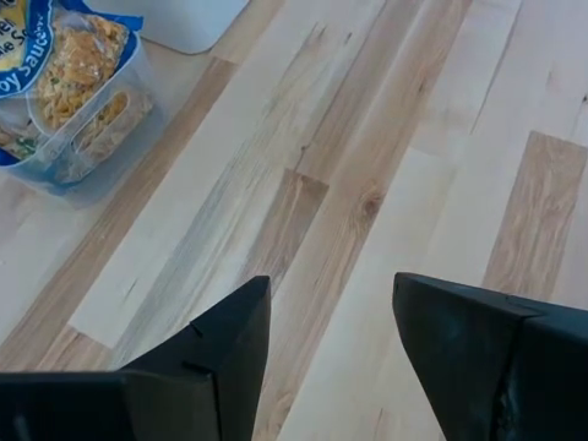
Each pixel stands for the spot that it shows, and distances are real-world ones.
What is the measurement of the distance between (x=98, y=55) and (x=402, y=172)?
23.6cm

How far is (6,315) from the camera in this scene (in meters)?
0.290

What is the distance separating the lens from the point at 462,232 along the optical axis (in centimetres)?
29.8

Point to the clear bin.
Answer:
(99, 123)

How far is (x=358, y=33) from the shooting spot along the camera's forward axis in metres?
0.380

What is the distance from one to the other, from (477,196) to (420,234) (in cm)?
5.6

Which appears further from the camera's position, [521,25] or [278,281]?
[521,25]

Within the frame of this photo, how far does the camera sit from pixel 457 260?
0.949ft

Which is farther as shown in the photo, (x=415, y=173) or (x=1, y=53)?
(x=415, y=173)

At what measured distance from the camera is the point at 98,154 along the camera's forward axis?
301 millimetres

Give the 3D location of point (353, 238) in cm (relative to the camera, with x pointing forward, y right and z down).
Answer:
(30.1, 4.5, 1.4)

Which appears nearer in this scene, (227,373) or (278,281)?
(227,373)

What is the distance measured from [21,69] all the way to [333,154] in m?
0.221

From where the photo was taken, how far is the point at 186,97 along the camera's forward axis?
0.360 meters

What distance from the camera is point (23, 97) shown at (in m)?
0.241

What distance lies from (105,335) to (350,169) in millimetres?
223

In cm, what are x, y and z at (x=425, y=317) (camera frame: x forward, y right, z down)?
(8.3, 2.8, 2.1)

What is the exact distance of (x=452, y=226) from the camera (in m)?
0.300
